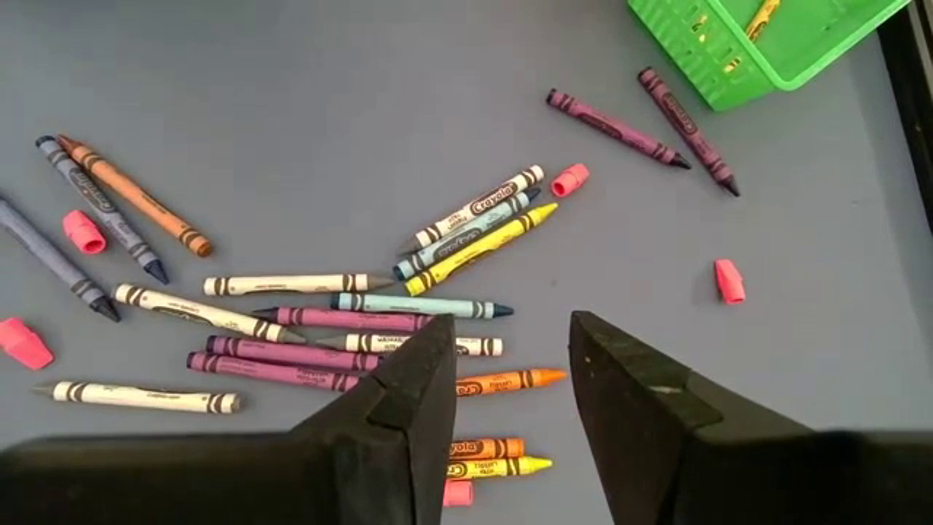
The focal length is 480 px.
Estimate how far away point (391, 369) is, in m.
0.08
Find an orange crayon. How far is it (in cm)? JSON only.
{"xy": [82, 153], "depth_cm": 22.7}
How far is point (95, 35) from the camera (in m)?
0.24
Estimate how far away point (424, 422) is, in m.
0.07
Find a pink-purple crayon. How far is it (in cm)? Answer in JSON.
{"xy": [293, 355], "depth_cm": 22.5}
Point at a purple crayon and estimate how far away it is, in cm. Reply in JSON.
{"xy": [656, 88], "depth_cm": 27.3}
